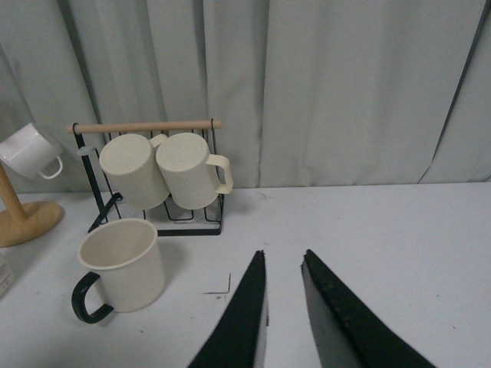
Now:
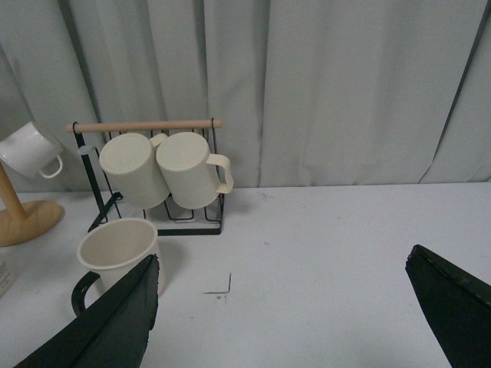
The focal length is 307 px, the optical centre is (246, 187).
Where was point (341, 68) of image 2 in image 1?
[340, 69]
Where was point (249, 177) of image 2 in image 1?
[249, 177]
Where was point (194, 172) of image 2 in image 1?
[194, 172]
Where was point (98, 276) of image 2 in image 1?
[98, 276]
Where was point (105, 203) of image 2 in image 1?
[105, 204]
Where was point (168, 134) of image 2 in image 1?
[168, 135]
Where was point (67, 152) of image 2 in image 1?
[67, 153]
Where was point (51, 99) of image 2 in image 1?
[51, 100]
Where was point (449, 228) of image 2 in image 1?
[449, 228]
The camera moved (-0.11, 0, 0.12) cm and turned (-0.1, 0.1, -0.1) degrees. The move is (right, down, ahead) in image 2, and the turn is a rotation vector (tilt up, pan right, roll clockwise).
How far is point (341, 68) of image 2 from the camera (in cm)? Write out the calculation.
In image 1: (340, 69)
Lens distortion: small
With the camera's turn undone = (340, 69) rotated by (0.1, -0.1, 0.1) degrees = (340, 69)
Disparity in x = 340 - 341 = -1 px, too small to triangulate
Depth ≈ 48.4 cm
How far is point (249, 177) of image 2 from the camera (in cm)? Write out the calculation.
In image 1: (249, 177)
Lens distortion: small
With the camera's turn undone = (249, 177) rotated by (0.1, -0.1, 0.1) degrees = (248, 176)
Disparity in x = 248 - 249 = -1 px, too small to triangulate
Depth ≈ 61.9 cm
